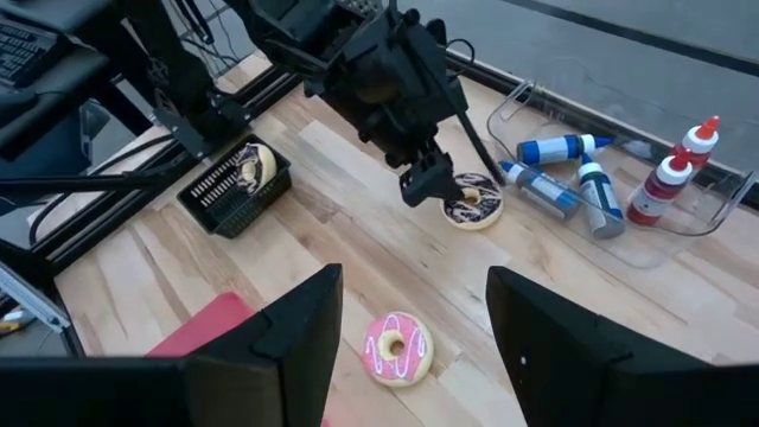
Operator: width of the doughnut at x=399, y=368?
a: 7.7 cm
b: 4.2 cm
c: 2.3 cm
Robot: a
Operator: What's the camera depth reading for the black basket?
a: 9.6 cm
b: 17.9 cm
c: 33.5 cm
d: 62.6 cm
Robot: d
